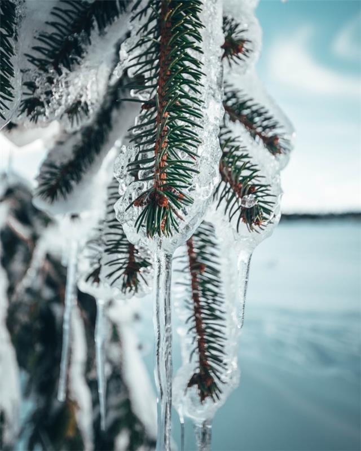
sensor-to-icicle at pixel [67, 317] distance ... 25.2 cm.
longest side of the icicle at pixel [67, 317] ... 8.3 cm.
